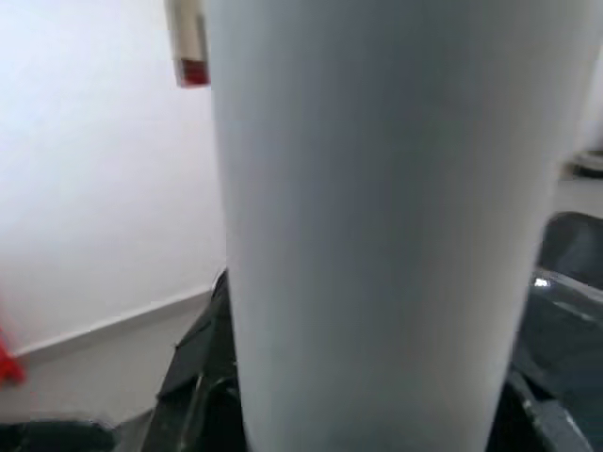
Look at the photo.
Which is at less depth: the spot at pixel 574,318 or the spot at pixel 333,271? the spot at pixel 333,271
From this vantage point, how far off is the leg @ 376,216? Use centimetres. 4.6cm
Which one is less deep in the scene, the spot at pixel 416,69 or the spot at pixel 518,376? the spot at pixel 416,69
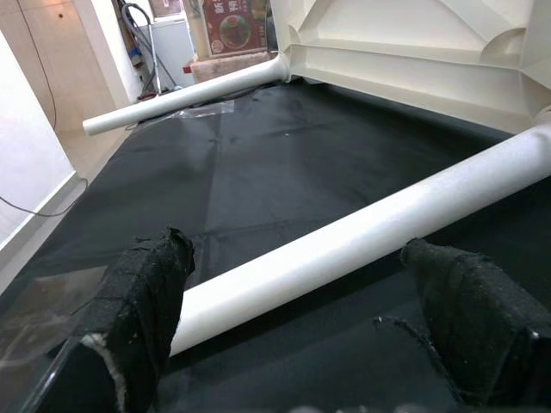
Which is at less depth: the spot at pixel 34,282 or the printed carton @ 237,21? the spot at pixel 34,282
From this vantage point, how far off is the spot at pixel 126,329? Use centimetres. 6.3cm
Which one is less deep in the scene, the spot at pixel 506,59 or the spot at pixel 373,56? the spot at pixel 506,59
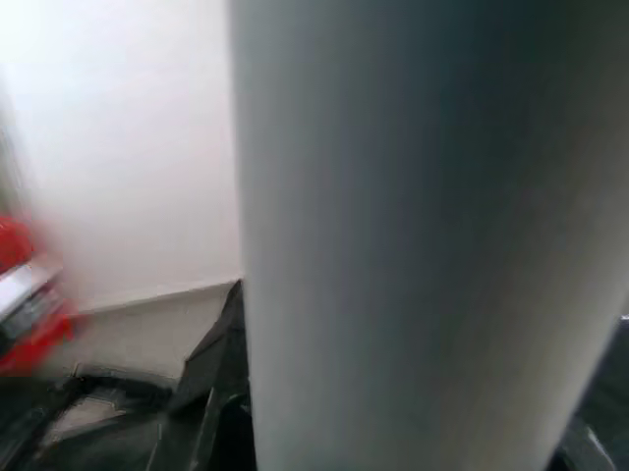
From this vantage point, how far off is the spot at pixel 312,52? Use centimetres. 4.1cm
